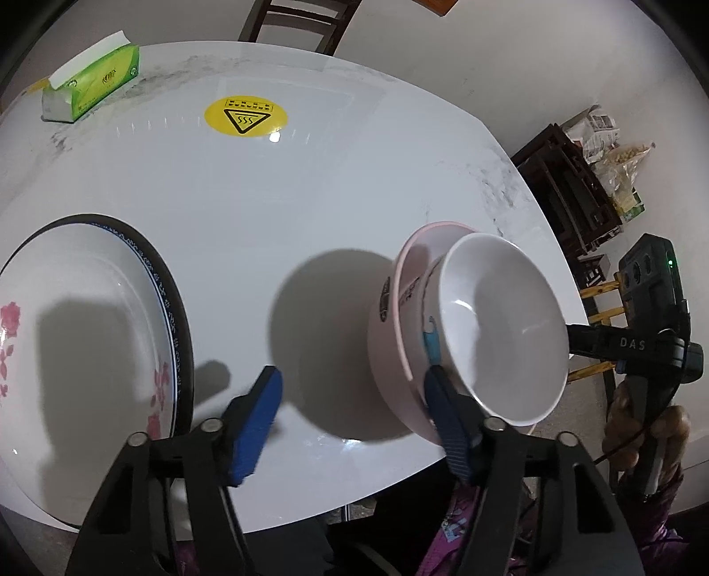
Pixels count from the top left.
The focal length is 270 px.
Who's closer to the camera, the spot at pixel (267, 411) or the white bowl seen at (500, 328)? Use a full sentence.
Of the spot at pixel (267, 411) and the white bowl seen at (500, 328), the camera is closer to the spot at pixel (267, 411).

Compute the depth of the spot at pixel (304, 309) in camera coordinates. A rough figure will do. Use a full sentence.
The camera's distance to the spot at pixel (304, 309) comes out to 188 mm.

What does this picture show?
Seen from a gripper's camera, a white bowl and a pink bowl are held together over a white marbled table, with a flower-patterned plate to the left and another hand-held gripper on the right.

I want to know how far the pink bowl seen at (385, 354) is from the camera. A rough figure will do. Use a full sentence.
The pink bowl seen at (385, 354) has a depth from the camera of 128 mm.

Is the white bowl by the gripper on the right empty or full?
It is empty.

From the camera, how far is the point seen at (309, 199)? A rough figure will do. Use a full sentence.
In camera coordinates, the point seen at (309, 199) has a depth of 227 mm.

